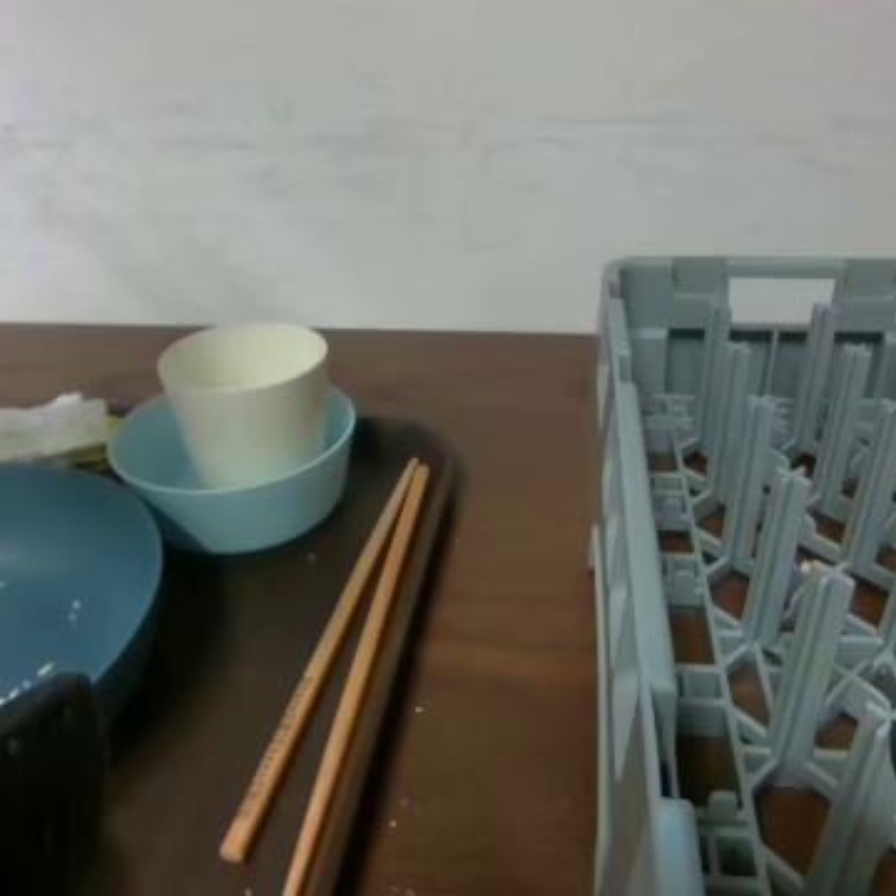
Which horizontal direction in the frame should the gripper slide to line up with the bowl seen at (215, 521)?
[1] right [2] left
Answer: 2
Is 20 centimetres of forward travel too little to carry the fingertips to the point where they line up with the bowl seen at (215, 521)?
[1] No [2] Yes
Answer: 2
